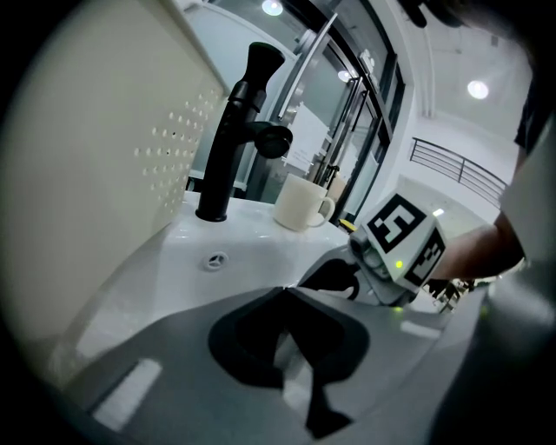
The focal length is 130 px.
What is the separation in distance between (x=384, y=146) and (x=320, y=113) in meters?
2.310

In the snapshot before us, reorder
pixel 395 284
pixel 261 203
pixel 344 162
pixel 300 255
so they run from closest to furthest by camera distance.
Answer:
pixel 395 284
pixel 300 255
pixel 261 203
pixel 344 162

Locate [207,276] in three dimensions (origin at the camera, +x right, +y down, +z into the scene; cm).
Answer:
(-9.3, 6.9, 14.4)

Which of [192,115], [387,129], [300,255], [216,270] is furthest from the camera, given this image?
[387,129]

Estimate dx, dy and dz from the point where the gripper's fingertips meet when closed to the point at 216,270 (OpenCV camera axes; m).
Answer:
(-0.090, 0.009, 0.041)

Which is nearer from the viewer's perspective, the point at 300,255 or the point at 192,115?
the point at 192,115

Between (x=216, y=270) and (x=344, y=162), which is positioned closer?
(x=216, y=270)

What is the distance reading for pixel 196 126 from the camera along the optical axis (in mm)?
83

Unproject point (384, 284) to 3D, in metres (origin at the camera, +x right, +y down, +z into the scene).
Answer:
(0.106, 0.065, 0.107)

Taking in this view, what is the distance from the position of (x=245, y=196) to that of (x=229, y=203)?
857 mm

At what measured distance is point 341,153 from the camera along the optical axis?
142.4 cm

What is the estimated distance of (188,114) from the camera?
0.065m

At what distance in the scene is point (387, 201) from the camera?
12.2 centimetres

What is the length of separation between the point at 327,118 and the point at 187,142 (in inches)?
60.60

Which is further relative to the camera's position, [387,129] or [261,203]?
[387,129]

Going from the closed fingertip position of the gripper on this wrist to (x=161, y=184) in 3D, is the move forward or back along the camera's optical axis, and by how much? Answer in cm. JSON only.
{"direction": "back", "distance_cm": 3.5}

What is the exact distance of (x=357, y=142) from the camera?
5.161 feet

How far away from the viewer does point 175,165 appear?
0.083 meters

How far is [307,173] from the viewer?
1351 millimetres

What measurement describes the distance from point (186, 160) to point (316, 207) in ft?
0.678

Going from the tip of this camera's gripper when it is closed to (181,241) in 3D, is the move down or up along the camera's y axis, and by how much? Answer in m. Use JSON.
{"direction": "up", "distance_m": 0.033}

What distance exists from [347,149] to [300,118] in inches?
32.86

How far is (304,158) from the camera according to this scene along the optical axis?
1.228 metres

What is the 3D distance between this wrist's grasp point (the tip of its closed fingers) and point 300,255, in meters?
0.142

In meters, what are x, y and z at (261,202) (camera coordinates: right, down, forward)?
(-0.046, -0.042, 0.290)

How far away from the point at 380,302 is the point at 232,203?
257mm

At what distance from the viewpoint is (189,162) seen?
0.334 feet
